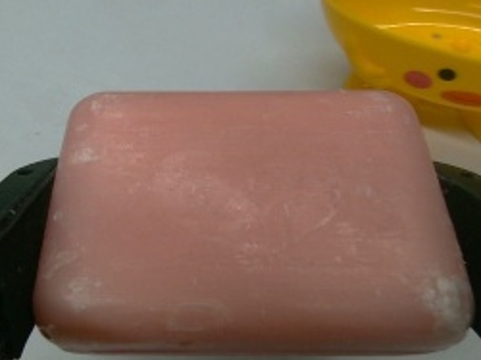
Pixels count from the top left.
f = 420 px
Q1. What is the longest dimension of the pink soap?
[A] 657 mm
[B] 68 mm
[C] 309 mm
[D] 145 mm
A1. [B] 68 mm

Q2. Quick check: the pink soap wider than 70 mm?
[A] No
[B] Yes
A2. [A] No

